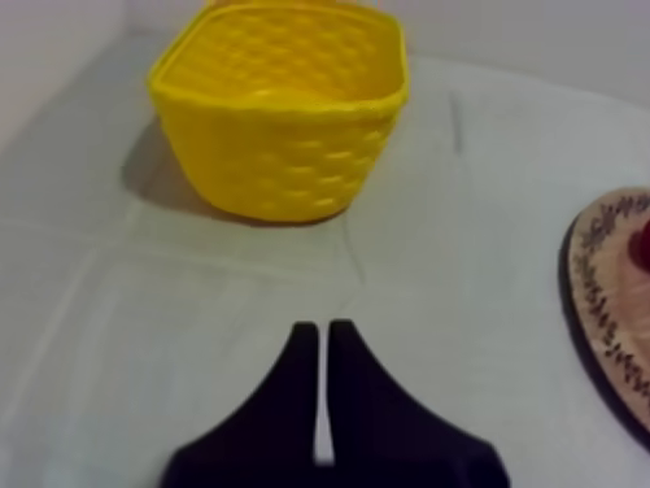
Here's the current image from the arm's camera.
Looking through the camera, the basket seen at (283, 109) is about 313 mm away.
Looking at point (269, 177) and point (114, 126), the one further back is point (114, 126).
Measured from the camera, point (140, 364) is 311 mm away.
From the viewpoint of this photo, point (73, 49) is 575 mm away.
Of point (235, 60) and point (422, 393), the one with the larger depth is point (235, 60).
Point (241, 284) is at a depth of 367 mm.
